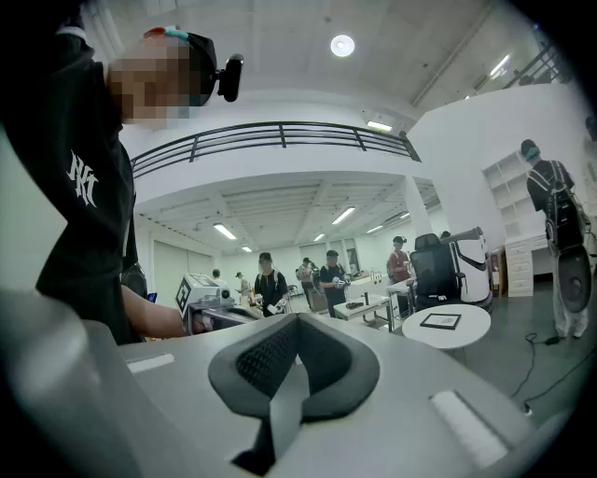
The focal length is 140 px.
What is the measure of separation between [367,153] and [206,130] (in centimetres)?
293.1

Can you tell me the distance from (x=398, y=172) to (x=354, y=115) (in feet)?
6.287

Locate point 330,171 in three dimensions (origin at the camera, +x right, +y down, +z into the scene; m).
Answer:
(0.452, -1.011, 1.889)

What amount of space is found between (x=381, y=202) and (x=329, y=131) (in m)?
2.261

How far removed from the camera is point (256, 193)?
2409 millimetres

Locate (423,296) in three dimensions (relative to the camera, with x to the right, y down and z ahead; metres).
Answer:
(1.526, 0.686, 1.334)

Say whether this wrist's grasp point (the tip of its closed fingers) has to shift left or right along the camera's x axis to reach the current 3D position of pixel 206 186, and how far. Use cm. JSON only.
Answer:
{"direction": "left", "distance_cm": 122.6}

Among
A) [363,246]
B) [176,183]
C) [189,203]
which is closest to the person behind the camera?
[176,183]

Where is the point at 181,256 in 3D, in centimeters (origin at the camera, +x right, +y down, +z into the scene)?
(-348.0, 45.2, 340.9)

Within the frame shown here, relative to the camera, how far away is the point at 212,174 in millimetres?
1600

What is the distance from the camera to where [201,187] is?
5.178ft

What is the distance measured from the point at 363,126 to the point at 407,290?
11.377 ft

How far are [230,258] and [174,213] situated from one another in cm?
373.5

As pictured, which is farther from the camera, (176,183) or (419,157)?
(419,157)

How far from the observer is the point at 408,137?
247.5cm

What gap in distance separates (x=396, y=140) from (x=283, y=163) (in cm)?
308.3

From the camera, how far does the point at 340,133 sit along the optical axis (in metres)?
2.285

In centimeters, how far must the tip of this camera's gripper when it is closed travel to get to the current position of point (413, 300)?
190.5

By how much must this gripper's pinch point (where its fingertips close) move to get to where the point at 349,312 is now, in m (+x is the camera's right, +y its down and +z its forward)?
(0.622, 0.829, 1.467)

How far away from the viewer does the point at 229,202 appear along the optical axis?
246.7 cm

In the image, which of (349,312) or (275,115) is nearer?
(349,312)

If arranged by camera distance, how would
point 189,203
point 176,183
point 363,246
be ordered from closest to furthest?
point 176,183, point 189,203, point 363,246

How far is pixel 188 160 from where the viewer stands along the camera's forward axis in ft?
5.560

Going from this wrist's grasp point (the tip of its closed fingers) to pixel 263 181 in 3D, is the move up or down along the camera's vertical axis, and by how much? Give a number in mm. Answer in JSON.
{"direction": "up", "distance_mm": 883}

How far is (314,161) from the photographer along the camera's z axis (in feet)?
6.175

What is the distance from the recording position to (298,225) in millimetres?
4561

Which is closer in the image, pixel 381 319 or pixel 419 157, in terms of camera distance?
pixel 381 319
